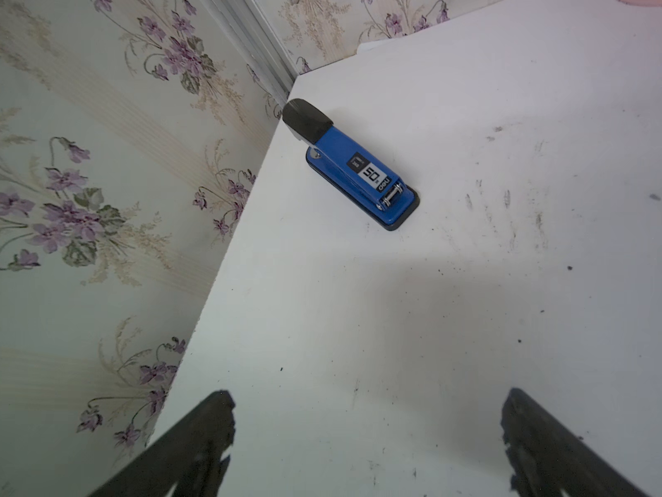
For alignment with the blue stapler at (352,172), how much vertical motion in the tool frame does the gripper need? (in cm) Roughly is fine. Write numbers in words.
four centimetres up
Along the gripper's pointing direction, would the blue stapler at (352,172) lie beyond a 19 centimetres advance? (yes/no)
no
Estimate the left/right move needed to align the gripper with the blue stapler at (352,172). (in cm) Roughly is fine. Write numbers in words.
one centimetre left
